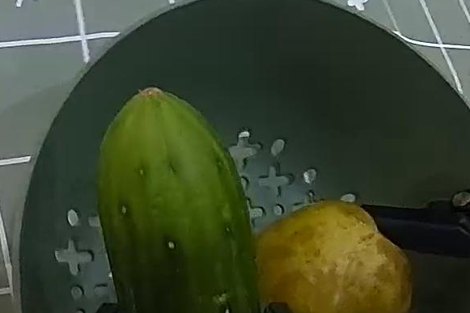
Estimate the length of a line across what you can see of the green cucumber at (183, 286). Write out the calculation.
Actual size ≈ 3.1 cm
Endpoints: (117, 300), (258, 272)
Size in pixels = √((258 - 117)² + (300 - 272)²) = 144 px
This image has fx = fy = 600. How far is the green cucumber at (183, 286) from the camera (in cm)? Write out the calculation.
Distance = focal length · actual size / size in pixels = 600 · 3.1 / 144 = 12.9 cm
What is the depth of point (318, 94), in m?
0.231
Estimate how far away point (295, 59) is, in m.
0.220
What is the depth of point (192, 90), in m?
0.211
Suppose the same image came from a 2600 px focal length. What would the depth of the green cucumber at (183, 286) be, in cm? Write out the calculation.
Distance = focal length · actual size / size in pixels = 2600 · 3.1 / 144 = 56.0 cm
